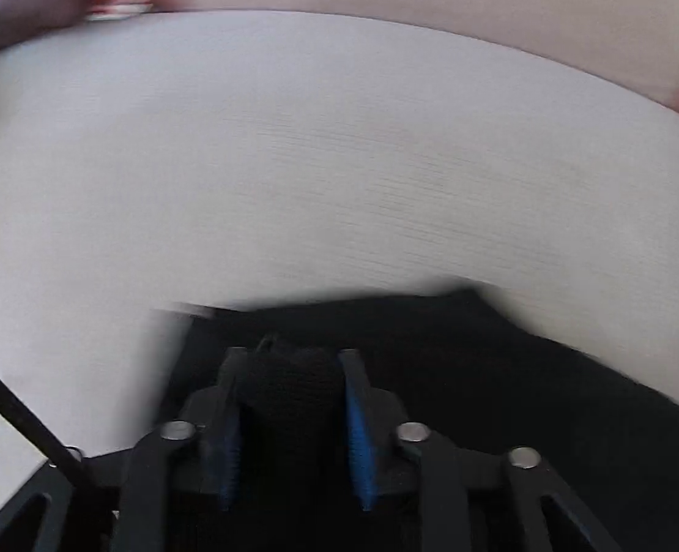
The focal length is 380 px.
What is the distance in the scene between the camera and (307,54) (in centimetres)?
28.1

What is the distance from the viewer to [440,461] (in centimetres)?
7.3

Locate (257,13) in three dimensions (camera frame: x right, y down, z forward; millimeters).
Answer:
(-80, -282, 326)

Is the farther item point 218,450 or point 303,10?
point 303,10

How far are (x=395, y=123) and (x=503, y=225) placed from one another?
0.10 m

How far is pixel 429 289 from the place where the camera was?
19.8 centimetres

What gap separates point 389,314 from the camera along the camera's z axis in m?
0.18

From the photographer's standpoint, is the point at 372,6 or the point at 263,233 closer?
the point at 263,233

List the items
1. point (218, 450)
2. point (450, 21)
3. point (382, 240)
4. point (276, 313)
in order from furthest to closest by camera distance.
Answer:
point (450, 21), point (382, 240), point (276, 313), point (218, 450)

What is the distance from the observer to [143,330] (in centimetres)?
19.1

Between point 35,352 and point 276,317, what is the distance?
167 mm

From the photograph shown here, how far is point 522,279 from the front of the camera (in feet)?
0.65

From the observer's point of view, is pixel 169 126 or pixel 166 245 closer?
pixel 166 245

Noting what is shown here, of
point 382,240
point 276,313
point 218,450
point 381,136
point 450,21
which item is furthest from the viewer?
point 450,21

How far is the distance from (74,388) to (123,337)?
0.05m

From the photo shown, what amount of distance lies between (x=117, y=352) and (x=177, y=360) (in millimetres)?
44

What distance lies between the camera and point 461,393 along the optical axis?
0.16m

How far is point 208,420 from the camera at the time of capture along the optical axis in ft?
0.28

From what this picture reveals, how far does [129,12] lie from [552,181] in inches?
20.58

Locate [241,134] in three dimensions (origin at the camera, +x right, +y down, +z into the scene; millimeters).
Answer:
(-67, -99, 244)

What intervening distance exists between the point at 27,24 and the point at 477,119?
0.60m

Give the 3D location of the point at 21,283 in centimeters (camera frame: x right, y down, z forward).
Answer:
(-22.9, 0.9, 20.2)

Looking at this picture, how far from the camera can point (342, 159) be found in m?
0.23
